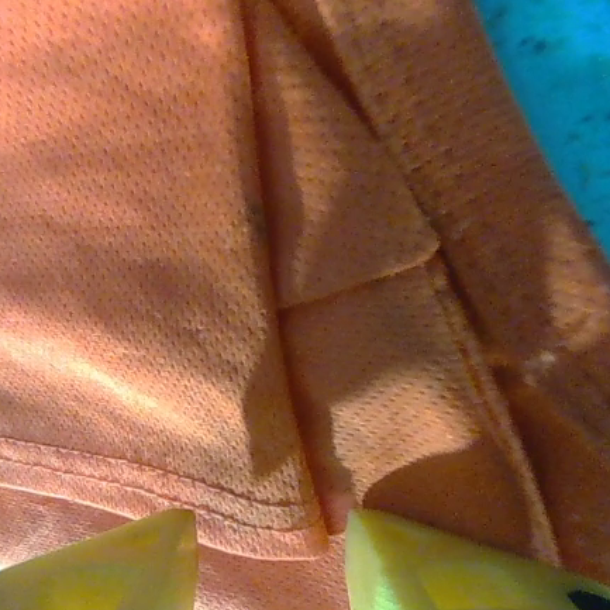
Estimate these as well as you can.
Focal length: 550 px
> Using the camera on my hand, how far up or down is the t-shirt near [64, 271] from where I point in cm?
4.2 cm up
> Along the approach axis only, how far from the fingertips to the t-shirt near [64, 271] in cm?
about 1.5 cm
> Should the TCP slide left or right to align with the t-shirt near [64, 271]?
left
